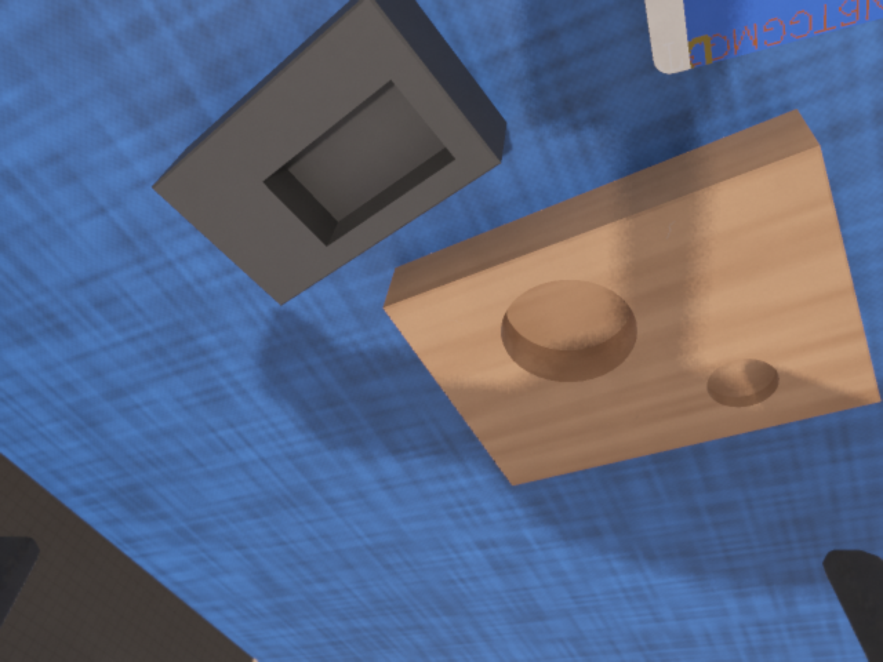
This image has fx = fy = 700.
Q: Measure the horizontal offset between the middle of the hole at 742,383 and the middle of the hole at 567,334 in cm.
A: 4.1 cm.
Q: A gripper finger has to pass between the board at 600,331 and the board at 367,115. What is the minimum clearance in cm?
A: 1.4 cm.
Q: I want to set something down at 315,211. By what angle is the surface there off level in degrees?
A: 90 deg.
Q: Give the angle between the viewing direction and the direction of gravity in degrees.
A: 41 deg.
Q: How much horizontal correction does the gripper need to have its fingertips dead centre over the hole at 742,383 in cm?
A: 6.5 cm.
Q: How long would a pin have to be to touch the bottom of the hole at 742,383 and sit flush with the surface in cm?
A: 0.3 cm.
